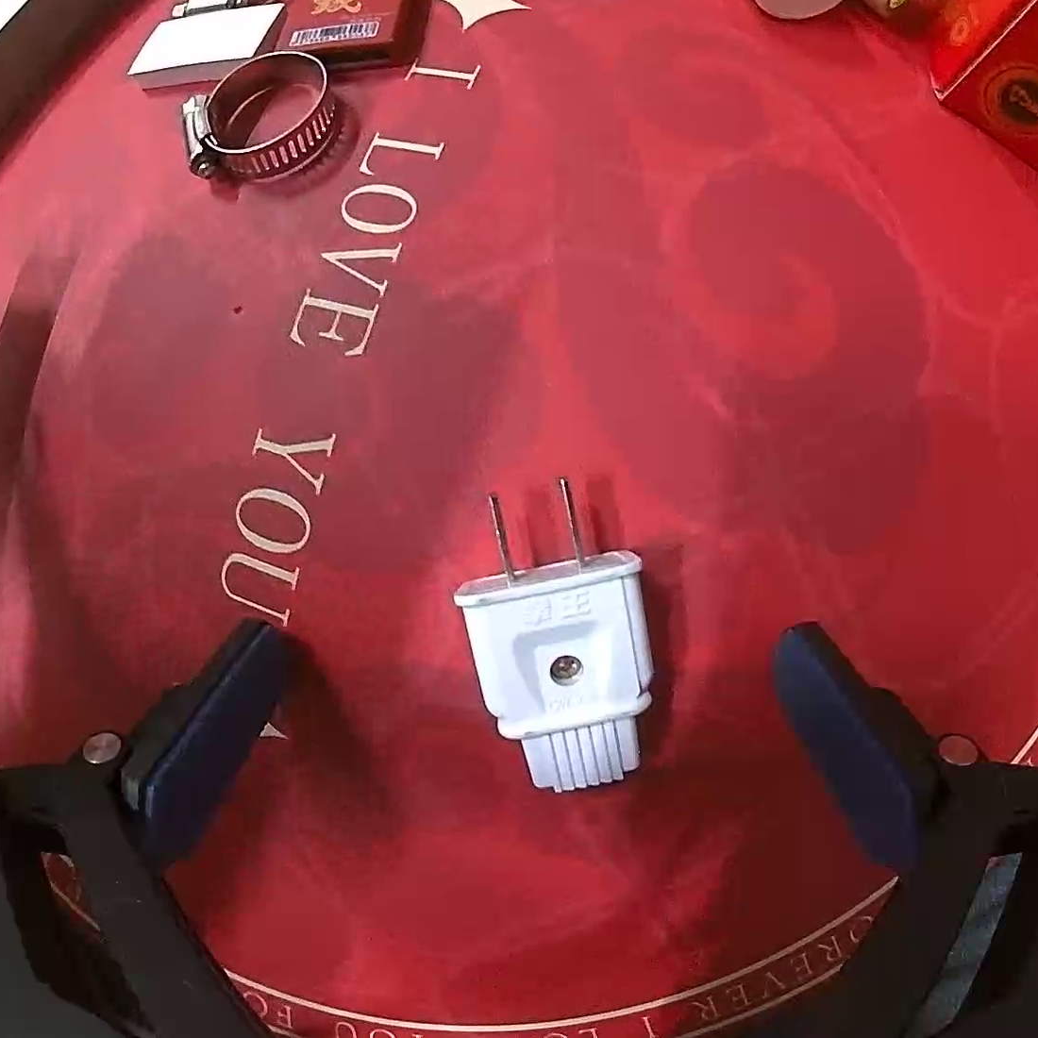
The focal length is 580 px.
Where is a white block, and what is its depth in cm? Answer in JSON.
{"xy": [200, 47], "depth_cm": 11.4}
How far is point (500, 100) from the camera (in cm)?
12.2
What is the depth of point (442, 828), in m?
0.106
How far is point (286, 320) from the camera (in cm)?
11.6
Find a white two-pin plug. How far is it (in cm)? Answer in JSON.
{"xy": [557, 635], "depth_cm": 9.4}
